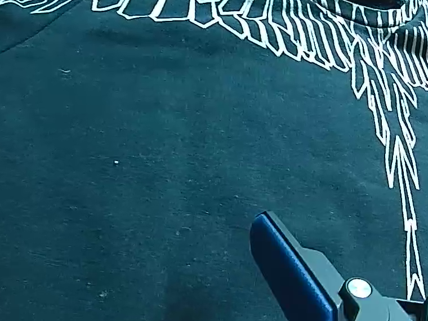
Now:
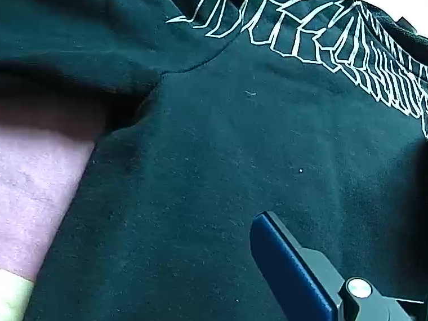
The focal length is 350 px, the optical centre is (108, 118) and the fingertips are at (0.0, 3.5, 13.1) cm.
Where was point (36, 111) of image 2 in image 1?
out of view
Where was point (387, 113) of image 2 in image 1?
[293, 70]
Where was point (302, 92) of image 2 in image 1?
[151, 59]
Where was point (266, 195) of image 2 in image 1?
[55, 197]
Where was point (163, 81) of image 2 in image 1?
out of view
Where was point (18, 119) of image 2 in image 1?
out of view
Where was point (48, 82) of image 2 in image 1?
out of view
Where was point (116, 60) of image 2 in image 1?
out of view
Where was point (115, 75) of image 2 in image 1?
out of view
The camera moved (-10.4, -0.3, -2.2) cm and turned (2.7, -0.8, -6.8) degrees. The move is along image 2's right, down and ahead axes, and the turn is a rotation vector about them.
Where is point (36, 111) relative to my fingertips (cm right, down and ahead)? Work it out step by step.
In image 1: out of view, so can't triangulate
Depth ≈ 19.5 cm
Right of the camera = (x - centre x) × depth / focal length = (36 - 108) × 19.5 / 350 = -4.0 cm
Down from the camera = (y - centre y) × depth / focal length = (111 - 118) × 19.5 / 350 = -0.4 cm
Offset = (right, down, depth) - fingertips = (-4.0, -0.4, 19.5) - (0.0, 3.5, 13.1) = (-4.0, -3.9, 6.4) cm
Would the fingertips close on that exact spot? no
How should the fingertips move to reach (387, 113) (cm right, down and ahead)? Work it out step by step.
In image 1: (293, 70)
Lens distortion: too large to triangulate
Depth ≈ 21.2 cm
Right of the camera ≈ 22.1 cm
Down from the camera ≈ -0.4 cm
Offset = (right, down, depth) - fingertips = (22.1, -0.4, 21.2) - (0.0, 3.5, 13.1) = (22.1, -3.9, 8.1) cm
Would the fingertips close on that exact spot? no
